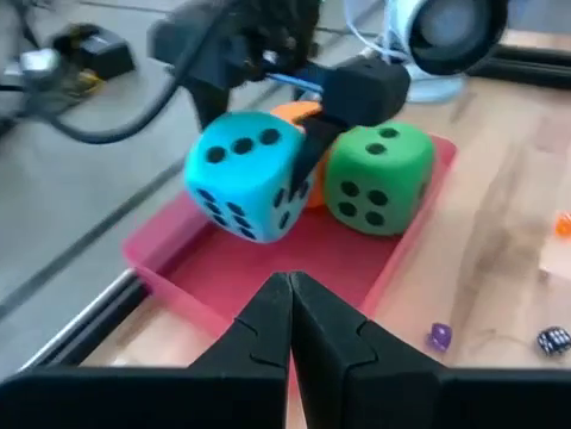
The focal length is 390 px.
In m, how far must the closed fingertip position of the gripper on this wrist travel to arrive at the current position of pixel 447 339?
0.22

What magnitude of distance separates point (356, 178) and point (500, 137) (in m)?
0.24

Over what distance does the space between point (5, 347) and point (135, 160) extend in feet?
3.61

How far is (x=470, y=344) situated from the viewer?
0.946 ft

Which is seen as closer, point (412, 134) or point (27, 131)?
point (412, 134)

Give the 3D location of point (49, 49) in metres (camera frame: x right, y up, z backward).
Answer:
(-1.920, 1.342, -2.973)

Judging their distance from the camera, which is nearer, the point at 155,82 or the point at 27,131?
the point at 27,131

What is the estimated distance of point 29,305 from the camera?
1.38 m

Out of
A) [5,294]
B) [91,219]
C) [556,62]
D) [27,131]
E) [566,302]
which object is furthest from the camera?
[27,131]

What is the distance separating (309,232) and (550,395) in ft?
1.12

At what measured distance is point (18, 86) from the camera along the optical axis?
2.66m

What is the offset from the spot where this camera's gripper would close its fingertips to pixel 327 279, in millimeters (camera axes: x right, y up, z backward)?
(35, -36, -228)

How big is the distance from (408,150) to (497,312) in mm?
143

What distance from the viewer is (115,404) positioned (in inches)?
1.34

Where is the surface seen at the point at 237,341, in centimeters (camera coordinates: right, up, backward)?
(-0.8, -2.2, -6.5)

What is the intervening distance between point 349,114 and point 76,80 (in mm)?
3152

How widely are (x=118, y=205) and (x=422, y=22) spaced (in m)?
1.64

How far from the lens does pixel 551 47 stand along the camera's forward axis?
0.60 meters

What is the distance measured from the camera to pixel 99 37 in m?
2.90

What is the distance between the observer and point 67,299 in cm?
138.5

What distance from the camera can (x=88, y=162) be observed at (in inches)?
81.23

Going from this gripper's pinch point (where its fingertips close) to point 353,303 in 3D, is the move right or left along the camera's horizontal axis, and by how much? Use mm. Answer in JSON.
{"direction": "right", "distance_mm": 54}

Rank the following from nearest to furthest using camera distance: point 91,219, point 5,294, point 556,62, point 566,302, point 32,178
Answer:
1. point 566,302
2. point 556,62
3. point 5,294
4. point 91,219
5. point 32,178

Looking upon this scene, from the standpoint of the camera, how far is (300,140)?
0.962 ft

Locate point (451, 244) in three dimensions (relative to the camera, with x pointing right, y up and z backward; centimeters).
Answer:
(14.7, -2.7, -35.6)

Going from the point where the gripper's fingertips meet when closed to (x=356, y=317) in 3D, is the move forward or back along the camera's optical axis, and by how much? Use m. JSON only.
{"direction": "back", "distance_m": 0.032}

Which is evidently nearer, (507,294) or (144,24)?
(507,294)
